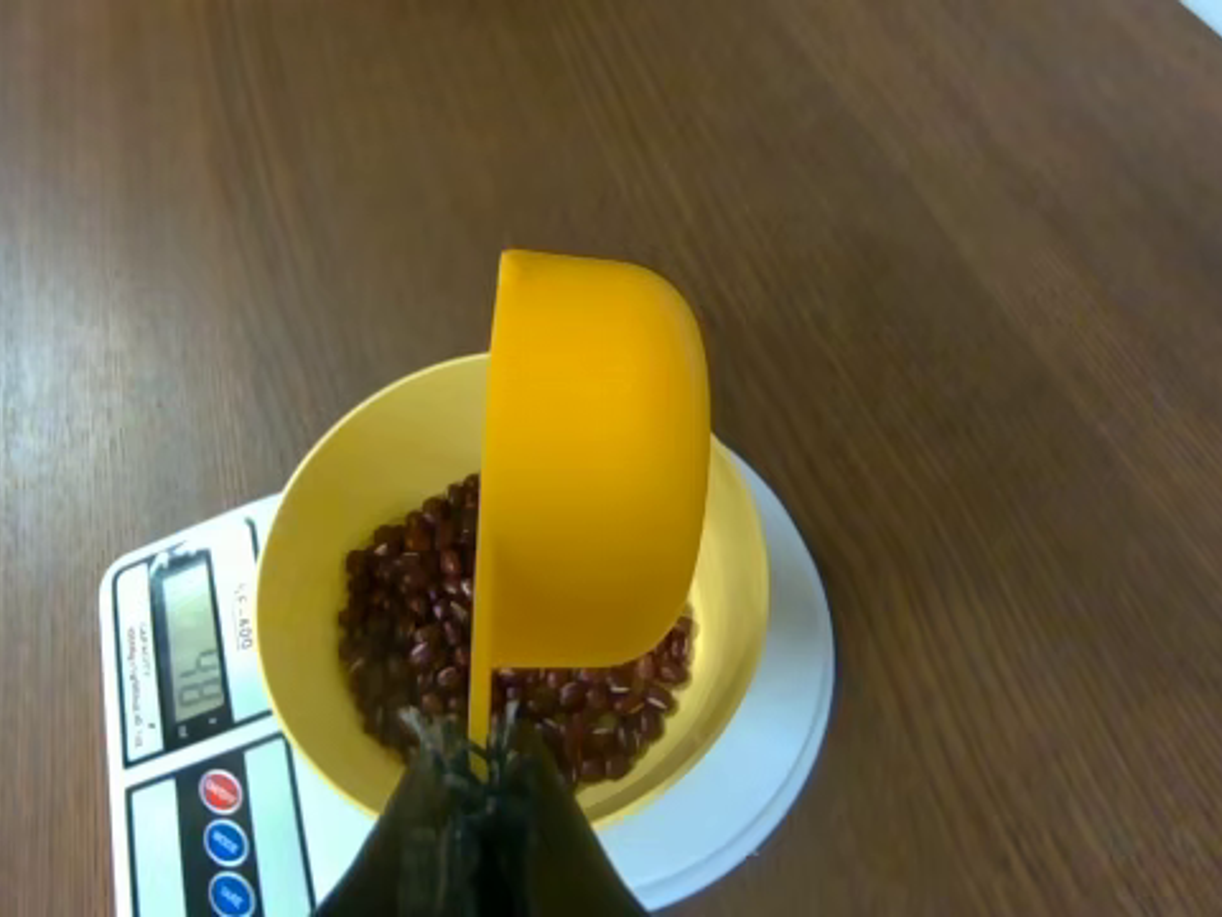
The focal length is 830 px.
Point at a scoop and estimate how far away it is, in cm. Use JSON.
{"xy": [594, 467], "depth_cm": 10.1}
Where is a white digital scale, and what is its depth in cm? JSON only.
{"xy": [238, 836], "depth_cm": 23.4}
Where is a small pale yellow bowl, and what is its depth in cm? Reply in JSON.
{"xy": [395, 449], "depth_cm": 22.6}
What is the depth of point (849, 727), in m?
0.24
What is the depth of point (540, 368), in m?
0.10
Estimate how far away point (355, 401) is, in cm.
32.1
